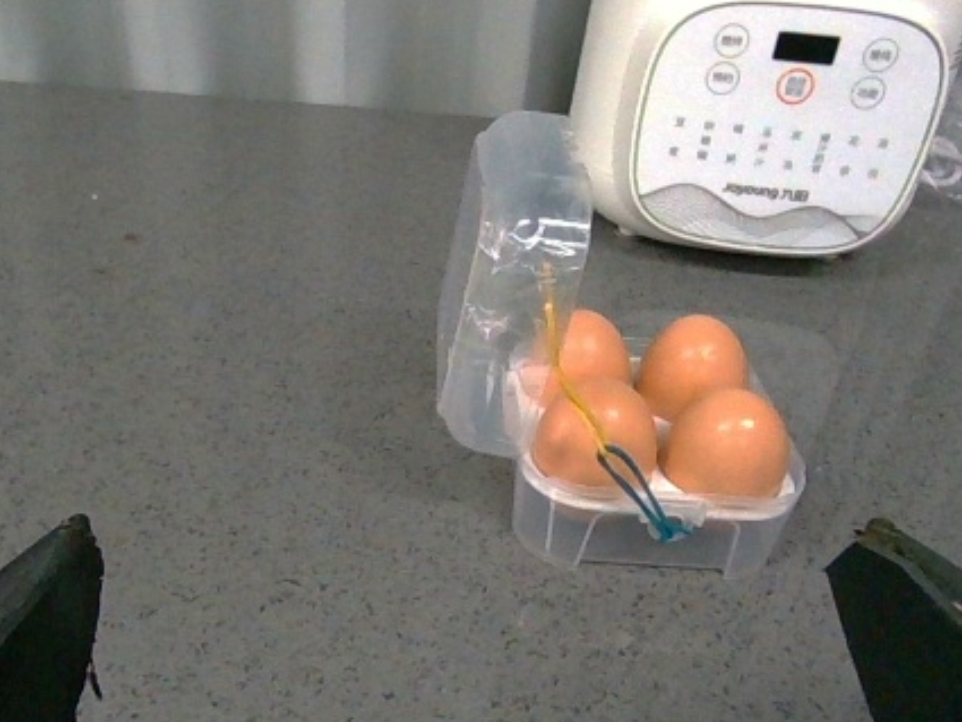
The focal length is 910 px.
What is the distance that the fingertips are from the egg near 727,449? Roughly is fine. Answer in a sentence. That's about 22 cm.
